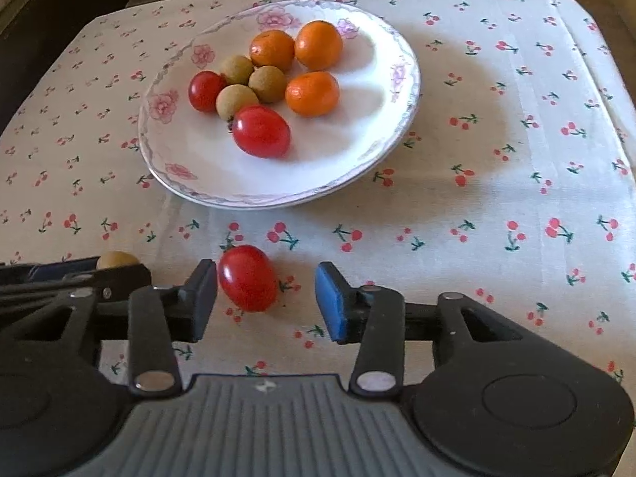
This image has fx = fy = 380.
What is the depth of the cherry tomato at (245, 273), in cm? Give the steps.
True size ≈ 3.5 cm
Edge pixels: (234, 247), (262, 312)
Size in the image = √((262 − 234)² + (312 − 247)²) = 71 px
Depth = focal length × true size / size in the image = 380 × 3.5 / 71 = 18.7 cm
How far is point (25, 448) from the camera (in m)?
0.035
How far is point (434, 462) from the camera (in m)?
0.038
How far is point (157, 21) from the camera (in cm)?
37.1
